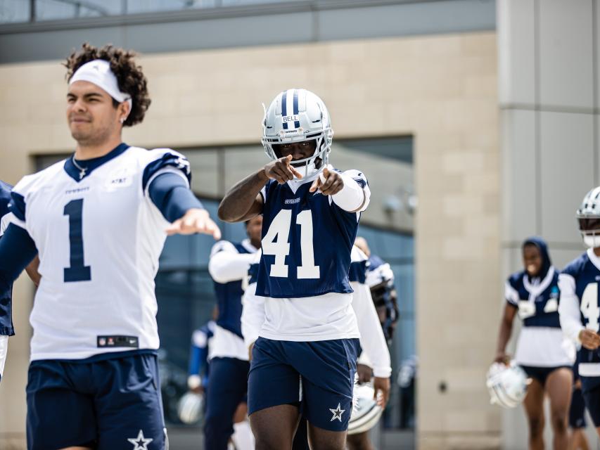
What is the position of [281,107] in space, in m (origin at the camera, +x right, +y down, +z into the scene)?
(-0.10, -0.61, 11.81)

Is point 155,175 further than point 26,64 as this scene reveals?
No

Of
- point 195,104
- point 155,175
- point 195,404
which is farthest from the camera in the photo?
point 195,104

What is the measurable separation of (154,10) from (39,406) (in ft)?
79.7

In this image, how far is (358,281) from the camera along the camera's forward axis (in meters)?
14.6

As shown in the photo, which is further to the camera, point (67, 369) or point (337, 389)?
point (337, 389)

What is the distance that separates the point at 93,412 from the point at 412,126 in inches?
879

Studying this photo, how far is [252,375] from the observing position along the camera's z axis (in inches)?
470

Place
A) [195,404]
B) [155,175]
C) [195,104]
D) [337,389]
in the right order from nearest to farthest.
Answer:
1. [155,175]
2. [337,389]
3. [195,404]
4. [195,104]

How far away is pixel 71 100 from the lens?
10.4 meters

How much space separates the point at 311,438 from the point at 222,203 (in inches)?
53.0

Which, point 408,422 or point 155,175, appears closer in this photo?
point 155,175

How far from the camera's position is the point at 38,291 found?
10041 mm

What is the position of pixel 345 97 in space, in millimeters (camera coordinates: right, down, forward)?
(639, -1813, 32280)

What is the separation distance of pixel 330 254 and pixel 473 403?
1927cm

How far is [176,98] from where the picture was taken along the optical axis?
3350 centimetres

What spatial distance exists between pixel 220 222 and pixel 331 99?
7.91 feet

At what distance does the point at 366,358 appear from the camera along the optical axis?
16609mm

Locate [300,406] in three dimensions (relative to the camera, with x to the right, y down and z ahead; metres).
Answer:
(0.00, 0.95, 11.93)

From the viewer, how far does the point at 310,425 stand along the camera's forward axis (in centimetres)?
1190

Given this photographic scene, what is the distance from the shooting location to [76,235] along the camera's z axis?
32.0 ft

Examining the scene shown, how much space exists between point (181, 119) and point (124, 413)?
24.1 meters

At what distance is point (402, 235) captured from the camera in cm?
3206
